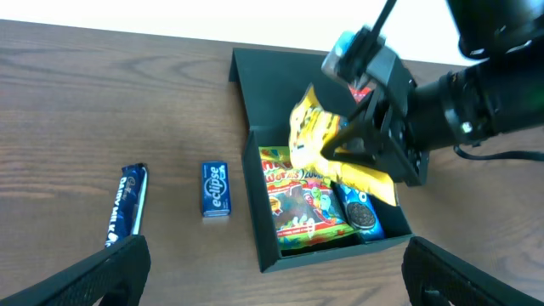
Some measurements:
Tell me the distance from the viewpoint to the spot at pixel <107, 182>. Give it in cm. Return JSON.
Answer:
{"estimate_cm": 37.8}
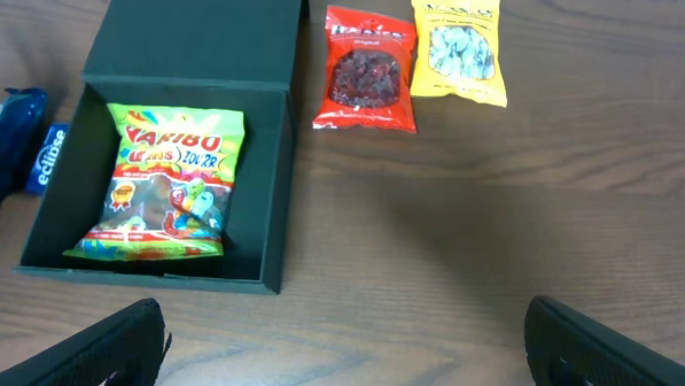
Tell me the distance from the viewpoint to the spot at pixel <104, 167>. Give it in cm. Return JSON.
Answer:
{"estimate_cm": 38.1}
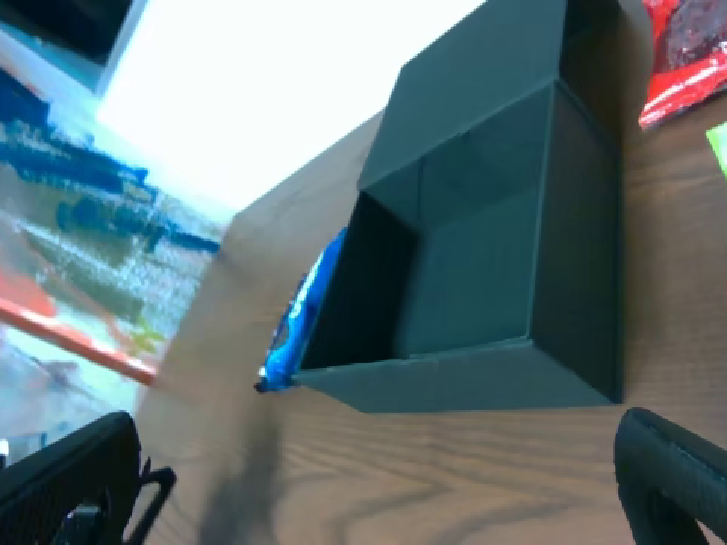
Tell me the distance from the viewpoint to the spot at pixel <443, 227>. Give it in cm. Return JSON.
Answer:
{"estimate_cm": 44.6}
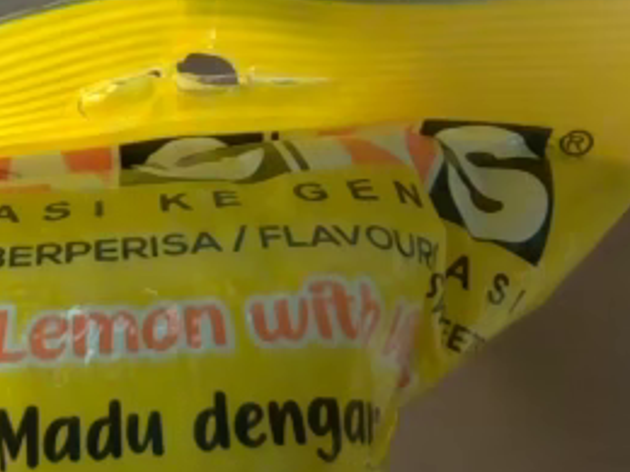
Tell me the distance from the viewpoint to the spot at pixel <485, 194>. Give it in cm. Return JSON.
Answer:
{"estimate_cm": 9.1}
